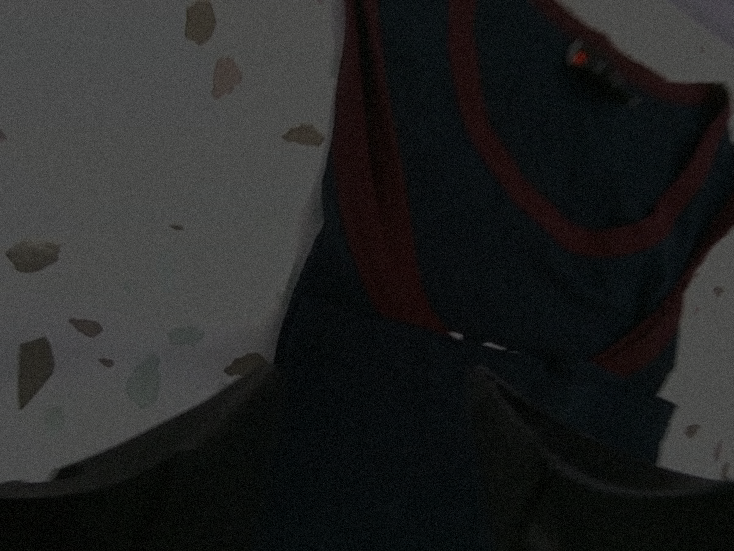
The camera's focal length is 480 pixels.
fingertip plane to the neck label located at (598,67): 20.6 centimeters.
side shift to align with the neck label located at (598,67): 12.8 centimeters to the right.
